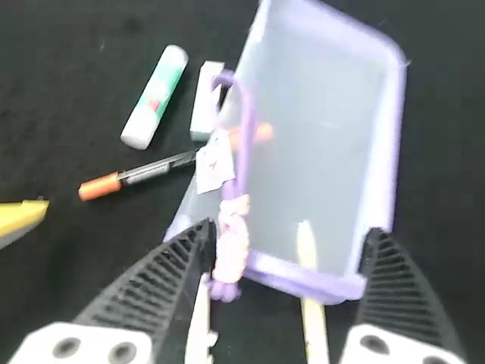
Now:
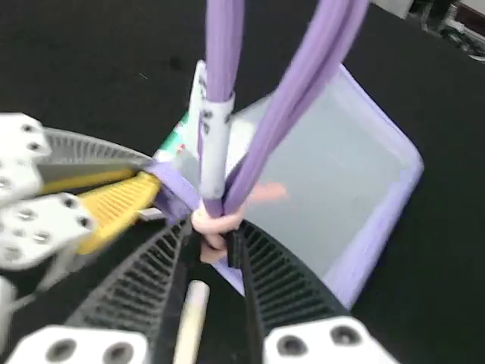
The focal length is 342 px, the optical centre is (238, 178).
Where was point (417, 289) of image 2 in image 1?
[428, 189]
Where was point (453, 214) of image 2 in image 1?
[454, 105]
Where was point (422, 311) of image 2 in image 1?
[438, 210]
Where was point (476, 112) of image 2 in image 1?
out of view
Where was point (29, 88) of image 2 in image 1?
out of view
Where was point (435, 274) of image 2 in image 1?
[445, 170]
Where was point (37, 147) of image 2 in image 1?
out of view
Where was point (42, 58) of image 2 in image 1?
out of view
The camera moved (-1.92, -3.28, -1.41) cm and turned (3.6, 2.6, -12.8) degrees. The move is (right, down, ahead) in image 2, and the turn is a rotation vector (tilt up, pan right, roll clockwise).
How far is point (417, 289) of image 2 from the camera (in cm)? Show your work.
In image 1: (428, 189)
Lens distortion: small
Without the rotation = (428, 189) rotated by (-3.6, -2.6, 12.8) degrees = (400, 249)
Disparity in y = 249 − 289 = -40 px
Pixels from centre = 249 − 178 = 71 px
Depth = (focal length × move down − pixels from centre × move ahead) / disparity = (342 × (-3.28) − 71 × (-1.41)) / (-40) = (-1121.76 − (-100.11)) / (-40) = -1021.65 / (-40) = 25.5 cm
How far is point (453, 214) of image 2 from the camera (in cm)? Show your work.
In image 1: (454, 105)
Lens distortion: small
Without the rotation = (454, 105) rotated by (-3.6, -2.6, 12.8) degrees = (440, 175)
Disparity in y = 175 − 214 = -39 px
Pixels from centre = 175 − 178 = -3 px
Depth = (focal length × move down − pixels from centre × move ahead) / disparity = (342 × (-3.28) − (-3) × (-1.41)) / (-39) = (-1121.76 − 4.23) / (-39) = -1125.99 / (-39) = 28.9 cm
